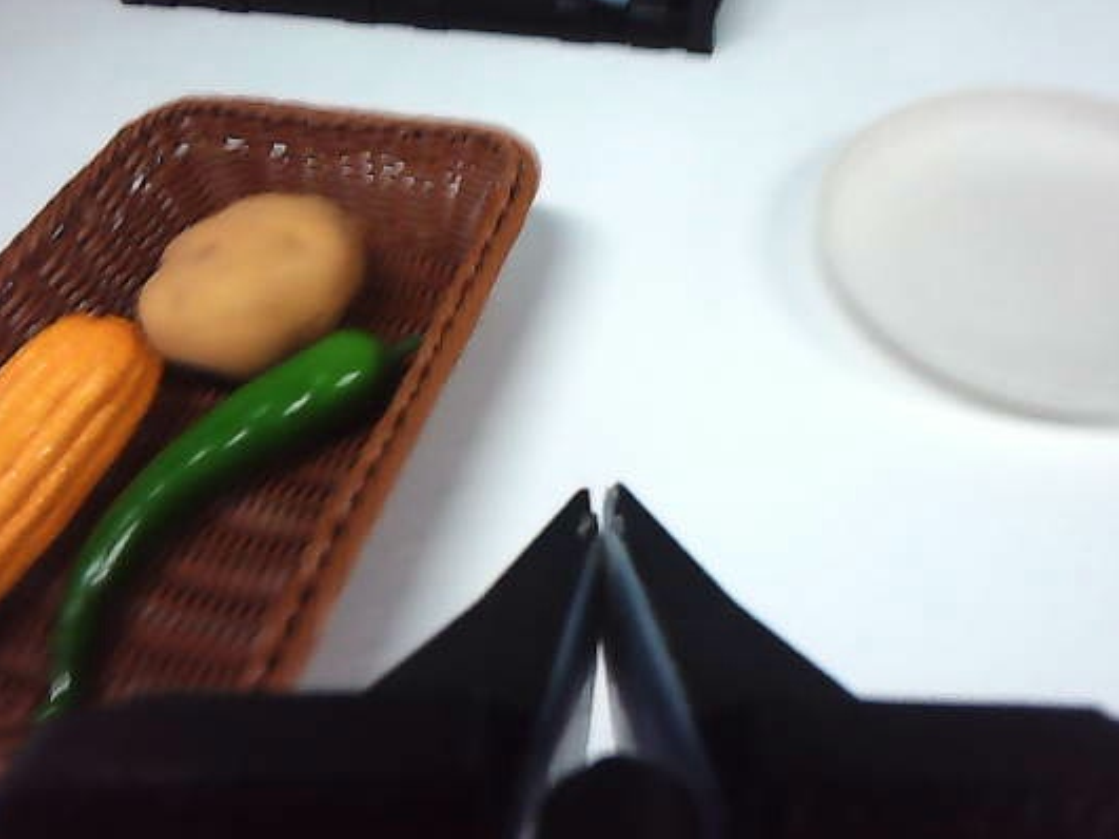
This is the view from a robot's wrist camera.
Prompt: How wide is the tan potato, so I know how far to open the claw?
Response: ~2.5 in

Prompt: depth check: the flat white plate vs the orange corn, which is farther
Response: the flat white plate

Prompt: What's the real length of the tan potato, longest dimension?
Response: ~3.5 in

